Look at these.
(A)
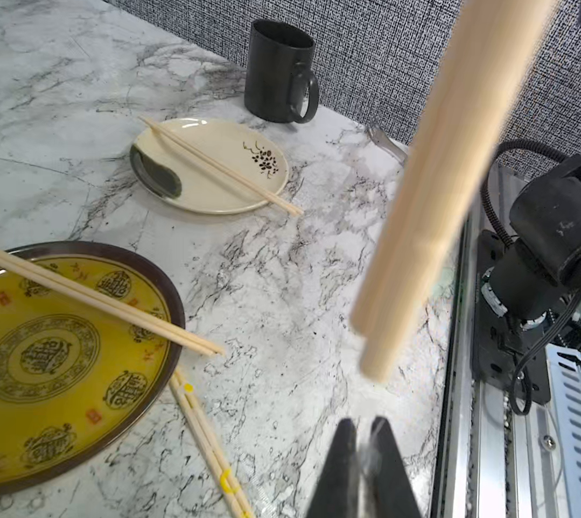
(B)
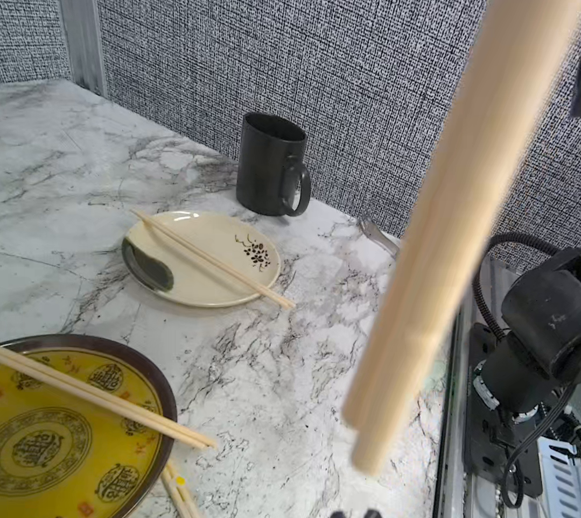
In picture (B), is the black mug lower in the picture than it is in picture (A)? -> yes
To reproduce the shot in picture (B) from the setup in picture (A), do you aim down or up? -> up
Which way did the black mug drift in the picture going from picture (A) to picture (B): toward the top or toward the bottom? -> toward the bottom
